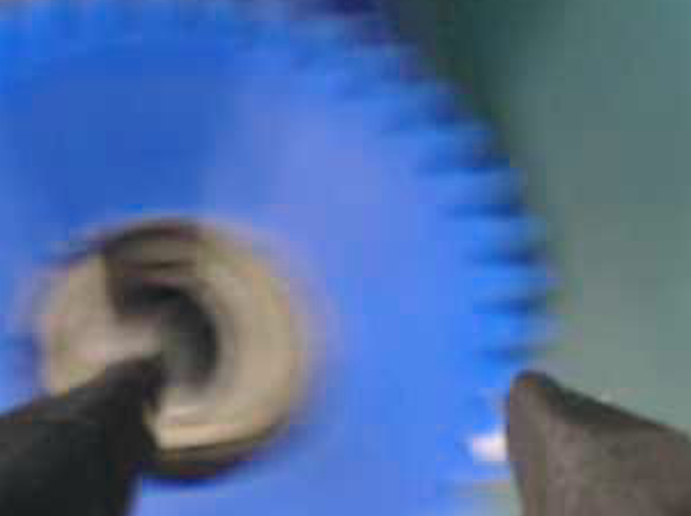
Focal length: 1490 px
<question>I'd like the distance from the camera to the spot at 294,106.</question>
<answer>16.8 cm.</answer>
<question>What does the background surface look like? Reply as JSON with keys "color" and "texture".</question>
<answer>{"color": "grey-green", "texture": "plain, blurry"}</answer>
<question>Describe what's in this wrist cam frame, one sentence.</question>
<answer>A blurry close-up of a blue toothed gear with a tan ring-shaped hub, with two dark gripper fingertips in front of a grey-green background.</answer>
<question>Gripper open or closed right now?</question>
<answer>Open, fingers apart</answer>
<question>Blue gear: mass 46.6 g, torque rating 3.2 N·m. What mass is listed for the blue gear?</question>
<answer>46.6 g</answer>
